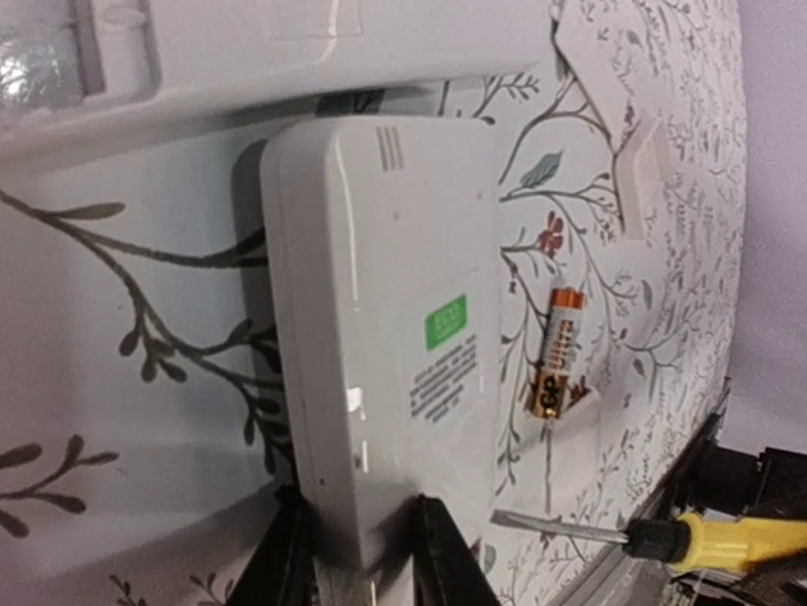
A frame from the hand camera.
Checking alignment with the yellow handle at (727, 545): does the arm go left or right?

Right

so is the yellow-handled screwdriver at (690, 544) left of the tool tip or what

No

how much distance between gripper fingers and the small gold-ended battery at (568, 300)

Approximately 9.9 centimeters

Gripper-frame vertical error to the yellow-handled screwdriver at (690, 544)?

Down 4.2 centimeters

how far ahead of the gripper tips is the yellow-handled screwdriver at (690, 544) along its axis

Approximately 0.8 centimeters

